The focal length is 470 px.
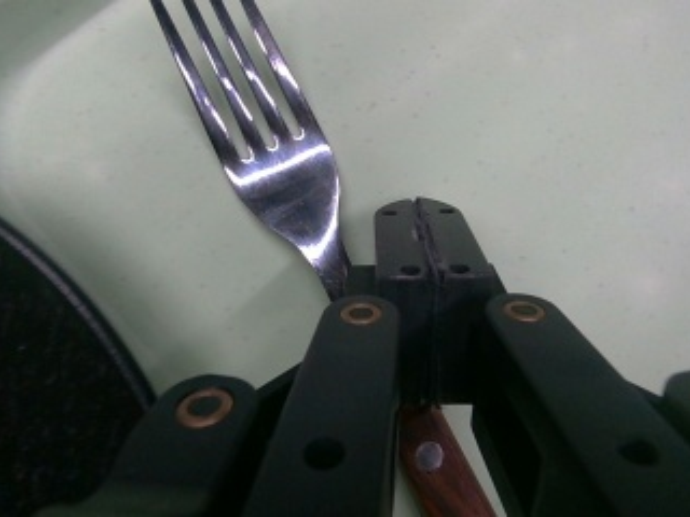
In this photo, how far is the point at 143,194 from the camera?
0.11 m

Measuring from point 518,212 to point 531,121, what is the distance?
24 millimetres

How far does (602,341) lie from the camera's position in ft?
0.36

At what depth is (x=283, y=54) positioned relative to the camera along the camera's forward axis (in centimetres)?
11.7

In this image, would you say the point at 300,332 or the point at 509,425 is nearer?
the point at 509,425

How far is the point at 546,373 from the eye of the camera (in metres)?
0.06

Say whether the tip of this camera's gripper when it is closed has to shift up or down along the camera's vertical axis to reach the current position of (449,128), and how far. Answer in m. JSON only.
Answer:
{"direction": "up", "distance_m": 0.035}

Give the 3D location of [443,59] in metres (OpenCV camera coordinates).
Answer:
(0.025, -0.051, 0.118)

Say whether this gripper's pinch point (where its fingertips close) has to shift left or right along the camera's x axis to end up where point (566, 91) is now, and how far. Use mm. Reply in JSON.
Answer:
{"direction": "right", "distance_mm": 39}

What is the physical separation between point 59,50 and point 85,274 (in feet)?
0.17

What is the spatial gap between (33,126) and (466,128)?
102 mm

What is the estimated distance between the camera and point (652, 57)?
120mm

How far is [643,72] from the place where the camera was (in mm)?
120

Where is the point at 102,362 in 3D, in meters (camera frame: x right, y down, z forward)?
(-0.045, 0.020, 0.091)

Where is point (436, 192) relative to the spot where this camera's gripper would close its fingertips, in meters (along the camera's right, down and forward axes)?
(0.004, -0.018, 0.004)

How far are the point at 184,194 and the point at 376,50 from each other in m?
0.06

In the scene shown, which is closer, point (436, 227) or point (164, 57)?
point (436, 227)

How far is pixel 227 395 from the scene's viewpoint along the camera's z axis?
62 mm

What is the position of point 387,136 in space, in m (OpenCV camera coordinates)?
(0.011, -0.030, 0.116)

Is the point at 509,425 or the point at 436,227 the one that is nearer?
the point at 509,425

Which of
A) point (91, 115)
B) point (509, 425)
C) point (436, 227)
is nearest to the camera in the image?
point (509, 425)

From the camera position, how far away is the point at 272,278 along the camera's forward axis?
0.11 meters

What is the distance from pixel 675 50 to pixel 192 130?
130 mm

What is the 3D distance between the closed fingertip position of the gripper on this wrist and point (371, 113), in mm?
40

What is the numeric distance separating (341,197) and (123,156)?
0.05m

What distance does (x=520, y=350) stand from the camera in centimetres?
6.5

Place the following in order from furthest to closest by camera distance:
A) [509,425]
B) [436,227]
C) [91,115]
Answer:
1. [91,115]
2. [436,227]
3. [509,425]
